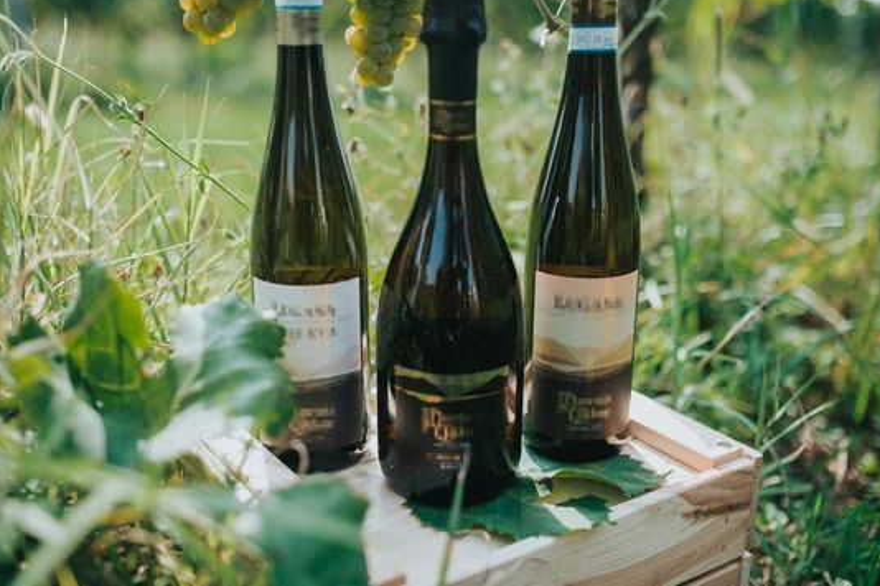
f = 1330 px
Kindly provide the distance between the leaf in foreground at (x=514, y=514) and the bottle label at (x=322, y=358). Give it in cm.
14.3 centimeters
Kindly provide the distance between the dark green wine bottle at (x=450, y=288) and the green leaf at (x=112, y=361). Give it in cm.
20.2 centimeters
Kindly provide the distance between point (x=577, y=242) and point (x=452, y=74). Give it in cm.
19.8 centimeters
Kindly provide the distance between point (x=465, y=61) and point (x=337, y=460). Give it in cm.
26.8 centimeters
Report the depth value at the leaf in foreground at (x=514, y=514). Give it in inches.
29.8 inches
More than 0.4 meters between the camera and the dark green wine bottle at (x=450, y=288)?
Yes
